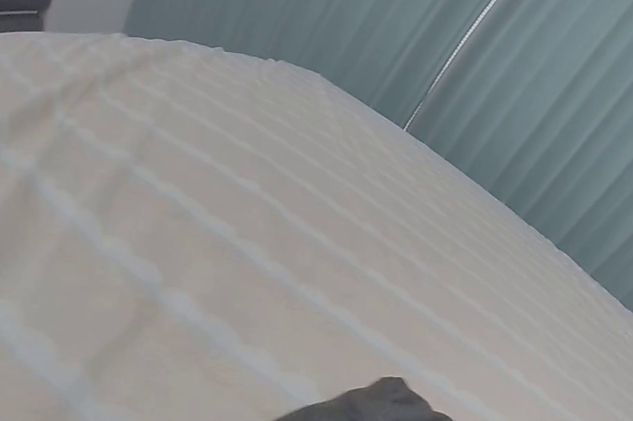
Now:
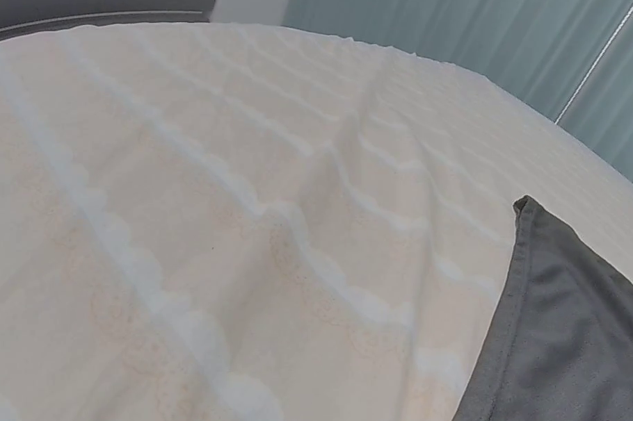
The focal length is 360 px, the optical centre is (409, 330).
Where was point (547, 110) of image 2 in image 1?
[401, 108]
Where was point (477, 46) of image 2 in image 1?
[326, 39]
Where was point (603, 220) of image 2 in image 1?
[392, 246]
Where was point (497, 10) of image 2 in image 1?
out of view
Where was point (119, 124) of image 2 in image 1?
out of view
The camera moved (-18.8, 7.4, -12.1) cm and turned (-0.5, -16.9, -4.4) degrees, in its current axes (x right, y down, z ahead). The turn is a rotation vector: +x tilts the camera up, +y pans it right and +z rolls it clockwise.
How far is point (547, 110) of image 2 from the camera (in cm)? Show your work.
Match in image 1: (401, 108)
Lens distortion: too large to triangulate
Depth ≈ 134.0 cm
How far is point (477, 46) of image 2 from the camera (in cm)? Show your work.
Match in image 1: (326, 39)
Lens distortion: too large to triangulate
Depth ≈ 132.1 cm
